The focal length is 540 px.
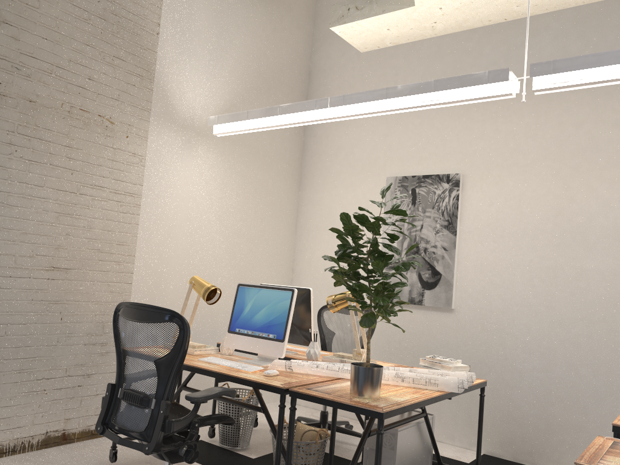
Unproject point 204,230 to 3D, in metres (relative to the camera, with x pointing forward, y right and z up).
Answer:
(4.73, -0.93, 0.09)

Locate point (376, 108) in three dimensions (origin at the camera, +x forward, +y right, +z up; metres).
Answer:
(3.46, 0.43, 0.85)

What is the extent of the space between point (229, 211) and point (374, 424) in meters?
2.50

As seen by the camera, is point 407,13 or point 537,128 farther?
point 537,128

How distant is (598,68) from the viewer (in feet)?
8.86

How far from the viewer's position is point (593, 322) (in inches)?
158

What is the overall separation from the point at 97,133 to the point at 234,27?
181cm

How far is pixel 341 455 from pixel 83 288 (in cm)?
225

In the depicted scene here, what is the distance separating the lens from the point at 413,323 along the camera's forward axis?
4.86 metres

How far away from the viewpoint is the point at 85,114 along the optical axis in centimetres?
381

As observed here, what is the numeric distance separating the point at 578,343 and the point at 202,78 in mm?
3734

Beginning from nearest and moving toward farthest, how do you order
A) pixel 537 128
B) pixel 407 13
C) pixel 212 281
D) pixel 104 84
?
pixel 407 13 < pixel 104 84 < pixel 537 128 < pixel 212 281

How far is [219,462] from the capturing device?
3.64 metres

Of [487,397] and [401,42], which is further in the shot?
[487,397]

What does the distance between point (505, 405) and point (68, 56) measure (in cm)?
419

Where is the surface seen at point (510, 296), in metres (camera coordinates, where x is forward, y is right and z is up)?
(4.39, 1.63, -0.45)

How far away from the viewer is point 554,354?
414 centimetres

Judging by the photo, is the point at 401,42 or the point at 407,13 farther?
the point at 401,42

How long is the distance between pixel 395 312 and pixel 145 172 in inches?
98.8

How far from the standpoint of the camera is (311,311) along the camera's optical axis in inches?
149

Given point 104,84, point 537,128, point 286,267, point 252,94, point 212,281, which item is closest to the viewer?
point 104,84

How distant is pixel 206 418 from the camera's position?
8.69 feet

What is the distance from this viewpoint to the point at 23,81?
11.4 ft
